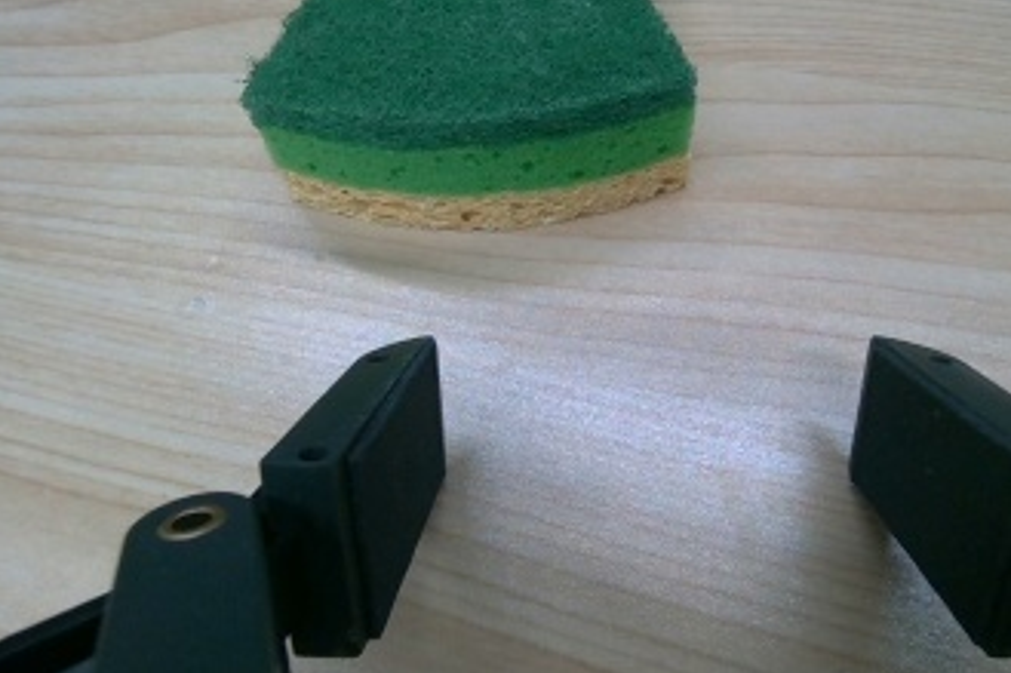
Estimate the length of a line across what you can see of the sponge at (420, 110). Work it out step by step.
True size ≈ 7.6 cm
Edge pixels: (247, 110), (692, 110)
Size in pixels = 692 − 247 = 445 px
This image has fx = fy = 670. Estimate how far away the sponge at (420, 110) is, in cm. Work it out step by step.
Depth = focal length × true size / size in pixels = 670 × 7.6 / 445 = 11.4 cm
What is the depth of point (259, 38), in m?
0.16
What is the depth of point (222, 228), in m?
0.13
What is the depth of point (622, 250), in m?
0.13
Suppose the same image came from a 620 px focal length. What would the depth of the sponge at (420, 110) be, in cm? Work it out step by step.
Depth = focal length × true size / size in pixels = 620 × 7.6 / 445 = 10.6 cm
